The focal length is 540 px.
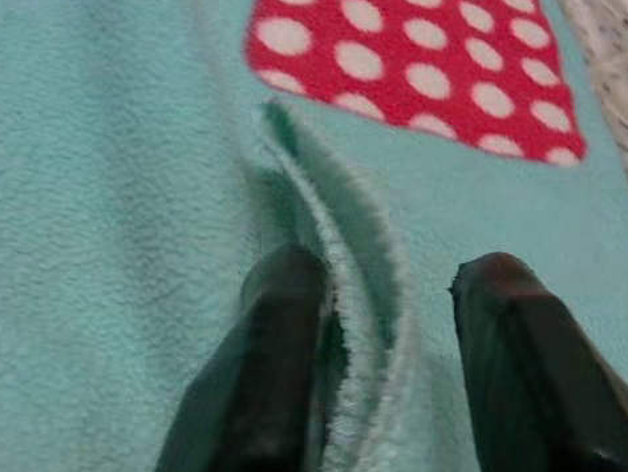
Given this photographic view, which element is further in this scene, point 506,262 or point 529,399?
point 506,262

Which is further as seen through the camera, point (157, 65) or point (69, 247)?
point (157, 65)

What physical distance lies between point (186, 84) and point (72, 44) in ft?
0.09

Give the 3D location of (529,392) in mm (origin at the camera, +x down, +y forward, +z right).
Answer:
(18, 62, 25)

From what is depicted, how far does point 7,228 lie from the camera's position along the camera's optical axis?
0.339 feet

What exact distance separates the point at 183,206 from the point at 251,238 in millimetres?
15

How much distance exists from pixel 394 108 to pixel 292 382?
112 mm

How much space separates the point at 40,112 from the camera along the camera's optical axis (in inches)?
4.66

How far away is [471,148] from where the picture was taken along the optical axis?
0.16m

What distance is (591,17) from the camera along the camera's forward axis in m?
0.25

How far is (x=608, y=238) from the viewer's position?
0.17 metres

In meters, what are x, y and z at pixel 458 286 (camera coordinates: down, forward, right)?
(0.008, 0.084, 0.023)

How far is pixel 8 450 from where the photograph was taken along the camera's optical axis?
0.280ft

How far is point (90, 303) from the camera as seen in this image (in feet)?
0.33

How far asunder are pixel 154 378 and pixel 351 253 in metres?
0.04

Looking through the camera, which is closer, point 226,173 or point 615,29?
point 226,173

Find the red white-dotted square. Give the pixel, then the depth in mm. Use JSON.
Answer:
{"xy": [414, 59], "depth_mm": 176}

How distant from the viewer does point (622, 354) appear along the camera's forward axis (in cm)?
14.6
